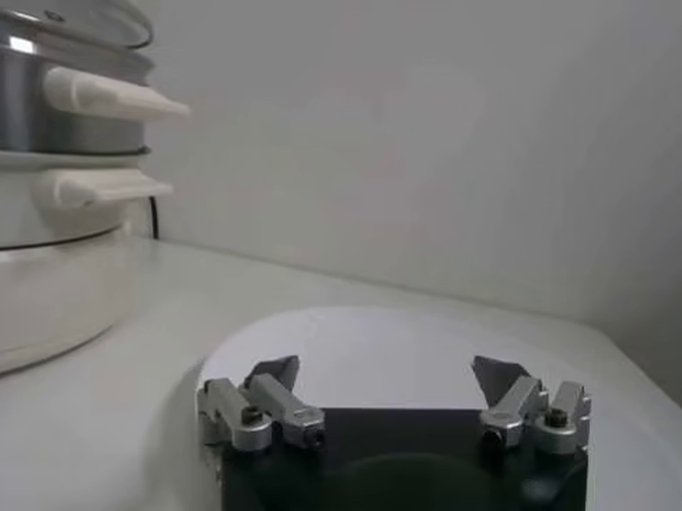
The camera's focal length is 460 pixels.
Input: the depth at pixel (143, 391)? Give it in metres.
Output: 0.323 metres
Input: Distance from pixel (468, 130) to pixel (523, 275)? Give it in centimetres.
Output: 20.8 centimetres
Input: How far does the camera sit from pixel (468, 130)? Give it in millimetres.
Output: 577 millimetres
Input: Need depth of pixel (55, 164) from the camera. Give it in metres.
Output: 0.291 metres
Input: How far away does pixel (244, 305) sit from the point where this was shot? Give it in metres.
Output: 0.496 metres
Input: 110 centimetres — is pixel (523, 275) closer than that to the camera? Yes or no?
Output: Yes
